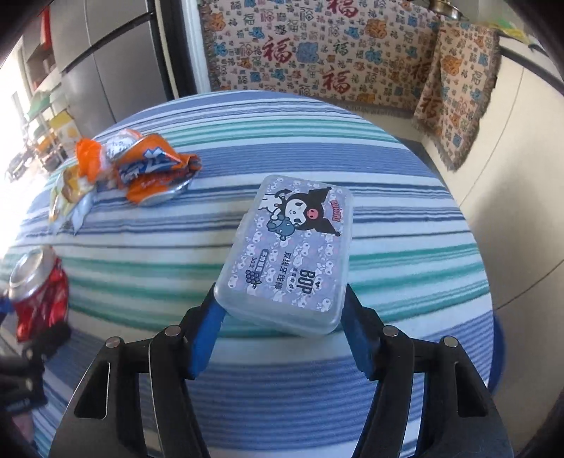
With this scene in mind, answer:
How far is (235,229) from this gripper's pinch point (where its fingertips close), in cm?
4.9

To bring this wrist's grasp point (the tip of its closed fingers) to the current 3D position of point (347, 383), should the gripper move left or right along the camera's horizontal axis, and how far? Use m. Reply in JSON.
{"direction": "right", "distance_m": 0.031}

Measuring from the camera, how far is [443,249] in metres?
0.124

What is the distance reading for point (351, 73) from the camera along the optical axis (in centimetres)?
65.2

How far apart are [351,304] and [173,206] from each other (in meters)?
0.140

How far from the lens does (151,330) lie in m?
0.097

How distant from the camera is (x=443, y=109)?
559mm

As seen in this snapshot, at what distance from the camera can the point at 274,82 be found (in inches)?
28.70

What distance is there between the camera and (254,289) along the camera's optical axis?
8.6 cm

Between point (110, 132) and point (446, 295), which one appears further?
point (110, 132)

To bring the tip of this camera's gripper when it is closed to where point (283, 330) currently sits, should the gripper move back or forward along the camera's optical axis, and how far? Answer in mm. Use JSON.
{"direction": "back", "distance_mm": 33}

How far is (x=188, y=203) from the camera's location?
15.2cm

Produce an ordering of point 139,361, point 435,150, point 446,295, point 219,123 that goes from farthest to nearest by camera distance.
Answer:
1. point 435,150
2. point 219,123
3. point 446,295
4. point 139,361

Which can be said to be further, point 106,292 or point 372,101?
point 372,101

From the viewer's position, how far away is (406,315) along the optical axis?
3.97 inches

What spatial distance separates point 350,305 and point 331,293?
0.017 meters

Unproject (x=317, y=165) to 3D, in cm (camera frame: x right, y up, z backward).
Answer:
(3.2, 5.7, -17.6)

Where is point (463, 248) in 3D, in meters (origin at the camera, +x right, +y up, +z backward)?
(0.142, -0.013, -0.124)

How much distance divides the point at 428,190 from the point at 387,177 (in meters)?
0.043

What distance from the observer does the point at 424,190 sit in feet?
0.526

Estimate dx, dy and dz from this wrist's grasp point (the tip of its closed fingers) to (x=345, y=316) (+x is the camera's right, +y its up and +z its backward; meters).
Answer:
(0.030, -0.005, 0.034)

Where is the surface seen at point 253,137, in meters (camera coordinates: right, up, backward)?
(-0.028, 0.097, -0.206)

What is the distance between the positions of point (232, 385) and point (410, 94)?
1051mm

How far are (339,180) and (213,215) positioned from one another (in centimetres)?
10.0

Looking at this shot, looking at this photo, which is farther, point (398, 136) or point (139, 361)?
point (398, 136)

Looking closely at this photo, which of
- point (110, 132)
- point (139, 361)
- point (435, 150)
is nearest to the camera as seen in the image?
point (139, 361)

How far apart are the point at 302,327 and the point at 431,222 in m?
0.131
